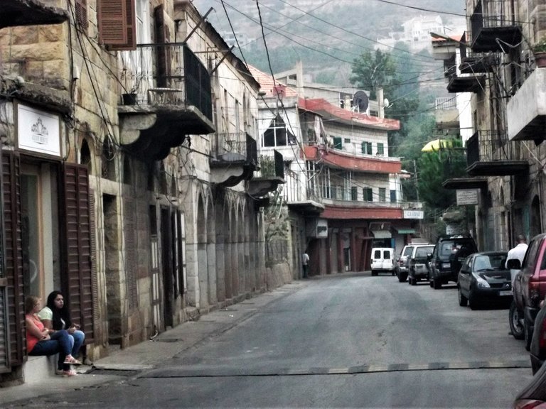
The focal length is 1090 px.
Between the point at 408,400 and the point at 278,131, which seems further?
the point at 278,131

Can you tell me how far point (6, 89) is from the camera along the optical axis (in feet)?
46.9

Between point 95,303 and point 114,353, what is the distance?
1.23 m

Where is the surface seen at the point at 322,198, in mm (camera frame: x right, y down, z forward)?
(3425, -419, 75562)

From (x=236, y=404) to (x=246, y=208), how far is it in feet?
97.3

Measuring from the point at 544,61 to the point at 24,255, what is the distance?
37.5 ft

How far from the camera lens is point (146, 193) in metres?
23.0

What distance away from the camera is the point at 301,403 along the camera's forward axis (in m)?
11.7

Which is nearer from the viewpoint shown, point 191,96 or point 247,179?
point 191,96

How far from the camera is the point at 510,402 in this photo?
11133 millimetres

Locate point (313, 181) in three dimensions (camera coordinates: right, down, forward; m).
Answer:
(2.74, -1.55, 73.12)

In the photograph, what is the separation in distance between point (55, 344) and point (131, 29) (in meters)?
6.79

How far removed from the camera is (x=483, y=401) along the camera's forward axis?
11.3m

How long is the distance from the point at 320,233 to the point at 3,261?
202 feet

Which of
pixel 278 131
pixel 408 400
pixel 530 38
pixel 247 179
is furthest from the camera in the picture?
pixel 278 131

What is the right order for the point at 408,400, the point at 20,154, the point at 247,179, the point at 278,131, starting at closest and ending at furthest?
the point at 408,400, the point at 20,154, the point at 247,179, the point at 278,131

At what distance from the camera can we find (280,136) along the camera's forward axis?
227ft

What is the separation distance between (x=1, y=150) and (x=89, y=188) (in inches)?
158

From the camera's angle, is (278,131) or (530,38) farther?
(278,131)

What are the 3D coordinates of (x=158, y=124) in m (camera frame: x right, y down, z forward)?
(-2.22, -1.55, 21.08)

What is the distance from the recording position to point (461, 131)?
6372 centimetres

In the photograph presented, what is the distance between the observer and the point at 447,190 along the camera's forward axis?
67.8 metres

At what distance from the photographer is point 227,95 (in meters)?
36.5
